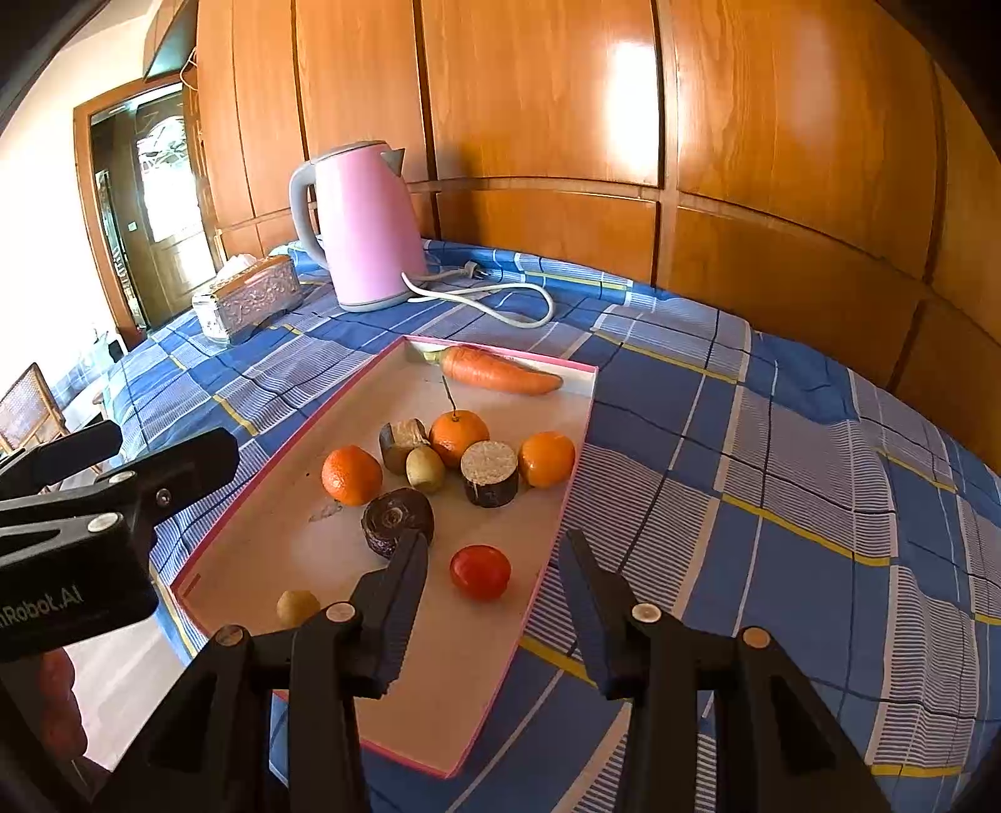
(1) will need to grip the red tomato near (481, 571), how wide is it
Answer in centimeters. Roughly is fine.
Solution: 3 cm
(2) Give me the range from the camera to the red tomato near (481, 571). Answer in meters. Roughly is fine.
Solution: 0.18 m
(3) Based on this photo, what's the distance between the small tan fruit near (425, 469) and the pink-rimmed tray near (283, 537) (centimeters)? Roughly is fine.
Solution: 11 cm
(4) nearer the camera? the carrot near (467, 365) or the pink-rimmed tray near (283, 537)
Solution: The pink-rimmed tray
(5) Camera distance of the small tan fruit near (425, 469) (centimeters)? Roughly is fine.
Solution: 24 cm
